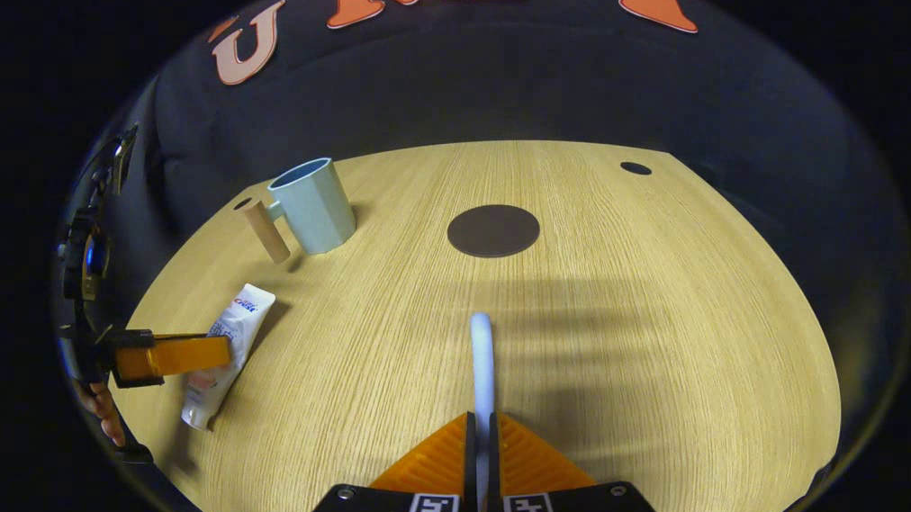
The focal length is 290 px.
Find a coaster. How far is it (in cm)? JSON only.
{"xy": [493, 229], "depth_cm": 26.0}
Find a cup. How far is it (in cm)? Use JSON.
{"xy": [311, 206], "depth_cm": 22.2}
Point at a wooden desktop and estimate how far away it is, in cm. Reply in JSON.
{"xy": [636, 323], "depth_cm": 17.7}
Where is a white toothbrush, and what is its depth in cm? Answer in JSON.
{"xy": [482, 360], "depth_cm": 15.5}
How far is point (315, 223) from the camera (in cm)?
23.7
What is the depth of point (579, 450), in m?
0.13
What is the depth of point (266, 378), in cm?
17.0
